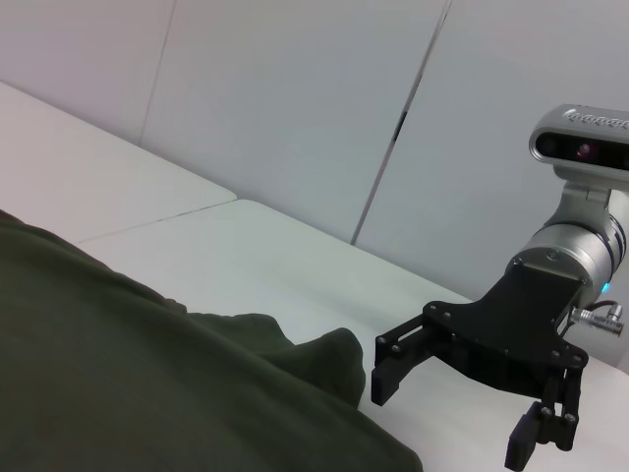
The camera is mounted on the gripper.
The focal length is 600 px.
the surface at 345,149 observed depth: 80.4 centimeters
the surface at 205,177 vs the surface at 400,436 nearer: the surface at 400,436
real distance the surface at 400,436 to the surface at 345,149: 44.6 centimeters
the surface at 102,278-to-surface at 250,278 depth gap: 11.6 centimeters
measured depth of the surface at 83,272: 49.0 centimeters
